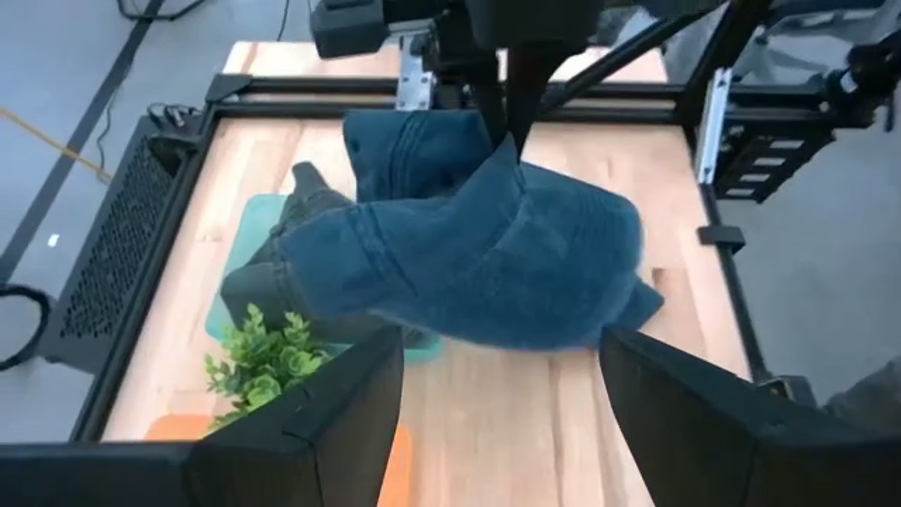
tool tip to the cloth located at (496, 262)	140 mm
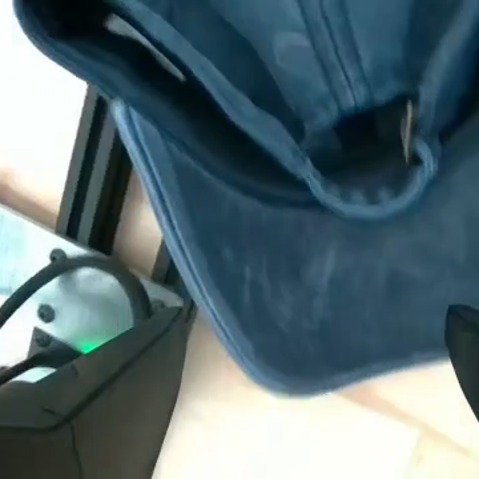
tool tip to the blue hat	72 mm
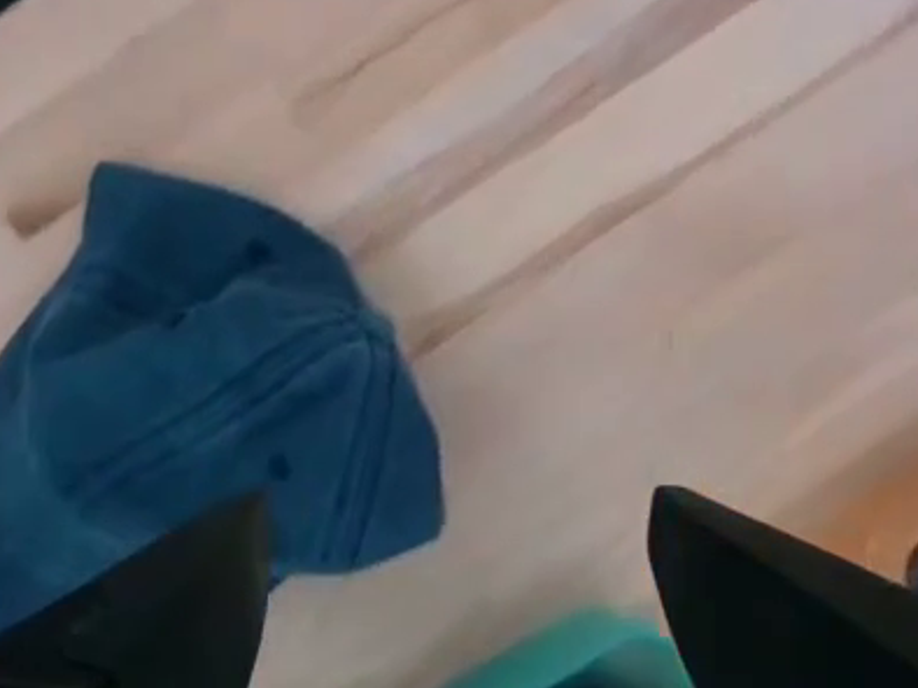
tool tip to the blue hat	164 mm
